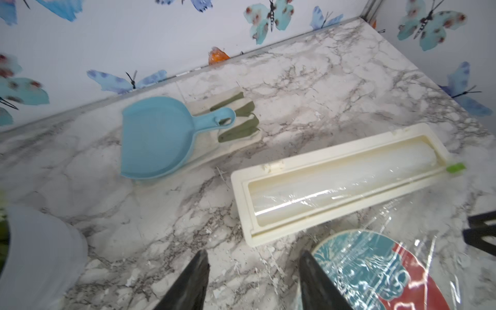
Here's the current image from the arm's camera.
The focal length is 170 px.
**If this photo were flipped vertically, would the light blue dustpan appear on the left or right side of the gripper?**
Left.

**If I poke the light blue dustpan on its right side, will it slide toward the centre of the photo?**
No.

